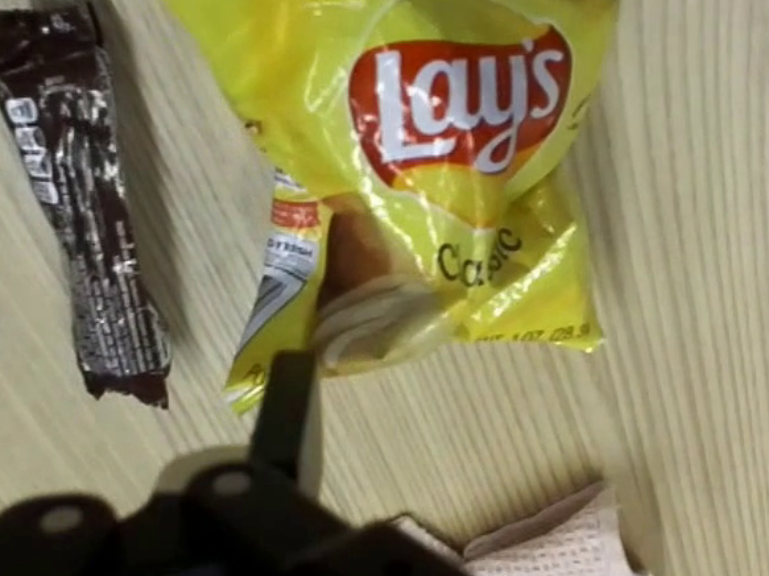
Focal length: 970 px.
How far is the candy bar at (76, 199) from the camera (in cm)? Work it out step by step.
Real size ≈ 13.0 cm
Opposite edges: (40, 5), (113, 393)
Apparent size = sqrt((113 - 40)^2 + (393 - 5)^2) = 395 px
Depth = focal length * real size / apparent size = 970 * 13.0 / 395 = 31.9 cm
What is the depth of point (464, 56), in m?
0.235
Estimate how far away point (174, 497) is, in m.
0.116
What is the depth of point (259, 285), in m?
0.340
